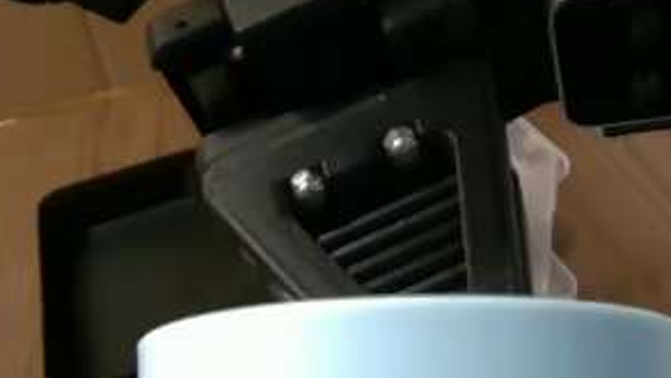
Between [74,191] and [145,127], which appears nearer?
[74,191]

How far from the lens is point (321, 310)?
2.87 inches

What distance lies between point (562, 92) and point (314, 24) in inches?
2.51

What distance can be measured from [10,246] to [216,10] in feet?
1.90

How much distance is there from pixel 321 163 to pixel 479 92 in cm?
3.5

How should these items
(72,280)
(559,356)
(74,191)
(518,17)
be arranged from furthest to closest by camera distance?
1. (74,191)
2. (72,280)
3. (518,17)
4. (559,356)

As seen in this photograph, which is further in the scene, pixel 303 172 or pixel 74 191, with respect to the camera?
pixel 74 191

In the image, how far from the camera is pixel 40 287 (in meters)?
0.57

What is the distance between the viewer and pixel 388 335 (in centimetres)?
7.0

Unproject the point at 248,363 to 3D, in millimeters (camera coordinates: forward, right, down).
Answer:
(76, -9, 18)

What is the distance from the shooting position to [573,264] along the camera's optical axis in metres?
0.51

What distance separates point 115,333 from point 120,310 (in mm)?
27

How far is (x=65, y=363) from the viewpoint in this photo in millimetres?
506

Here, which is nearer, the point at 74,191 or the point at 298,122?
the point at 298,122

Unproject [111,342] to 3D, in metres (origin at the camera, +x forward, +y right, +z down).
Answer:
(0.526, -0.154, 0.107)

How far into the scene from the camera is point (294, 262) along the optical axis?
14.0 centimetres

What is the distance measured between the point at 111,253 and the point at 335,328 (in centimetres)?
59.0

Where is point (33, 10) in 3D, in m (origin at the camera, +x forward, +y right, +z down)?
(0.874, -0.334, -0.197)

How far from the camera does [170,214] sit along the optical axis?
0.67 meters

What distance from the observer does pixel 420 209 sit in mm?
144

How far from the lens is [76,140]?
84.2 cm

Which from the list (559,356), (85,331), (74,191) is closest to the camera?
(559,356)
